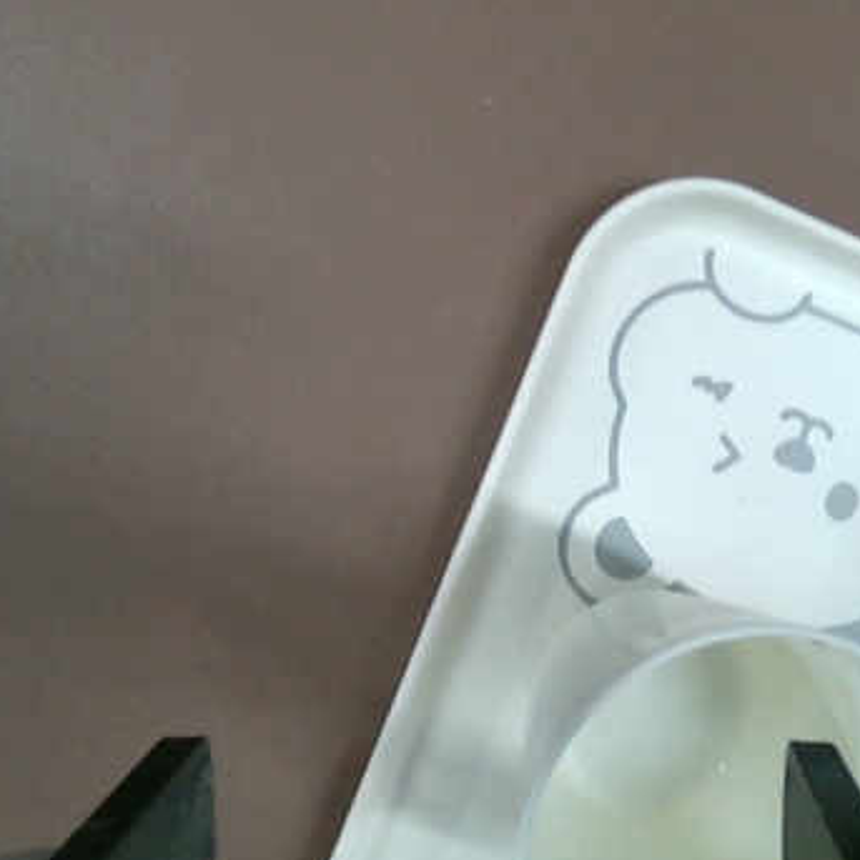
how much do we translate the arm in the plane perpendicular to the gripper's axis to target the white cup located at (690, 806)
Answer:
4.1 cm right, 3.4 cm down
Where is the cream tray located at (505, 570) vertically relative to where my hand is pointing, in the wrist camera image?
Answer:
2.3 cm up
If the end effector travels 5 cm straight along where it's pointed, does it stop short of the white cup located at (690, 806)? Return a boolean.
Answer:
True
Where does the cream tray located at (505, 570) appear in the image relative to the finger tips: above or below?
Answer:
Above
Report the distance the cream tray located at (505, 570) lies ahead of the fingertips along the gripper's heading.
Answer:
Around 6.6 cm
